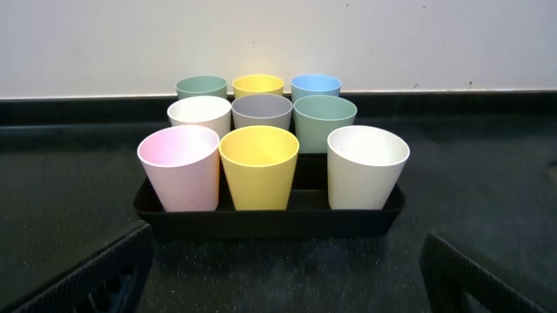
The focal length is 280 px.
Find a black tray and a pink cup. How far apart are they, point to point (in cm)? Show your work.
Black tray: pixel (308, 220), depth ≈ 26.5 cm
Pink cup: pixel (178, 150), depth ≈ 29.0 cm
Gap across the image ≈ 14.6 cm
Depth gap = 29.0 - 26.5 = 2.5 cm
Distance = √(gap across the image² + depth gap²) = √(14.6² + 2.5²) = 14.8 cm
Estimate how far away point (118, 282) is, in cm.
8.0
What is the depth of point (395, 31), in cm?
44.3
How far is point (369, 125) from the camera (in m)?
0.484
